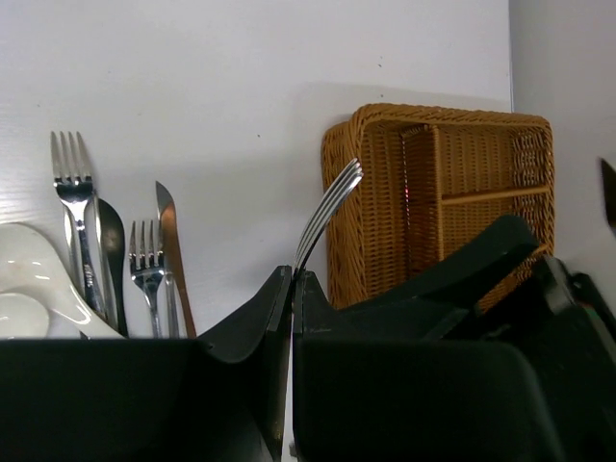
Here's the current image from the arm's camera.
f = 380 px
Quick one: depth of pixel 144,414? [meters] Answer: 0.032 meters from the camera.
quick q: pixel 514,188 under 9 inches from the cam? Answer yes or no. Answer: No.
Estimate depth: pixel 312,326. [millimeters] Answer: Around 87 millimeters.
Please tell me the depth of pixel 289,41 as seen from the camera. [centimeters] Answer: Approximately 36.8 centimeters.
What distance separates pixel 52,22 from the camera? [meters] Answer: I'd say 0.262 meters.
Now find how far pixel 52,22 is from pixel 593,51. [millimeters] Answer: My estimate is 683 millimeters.
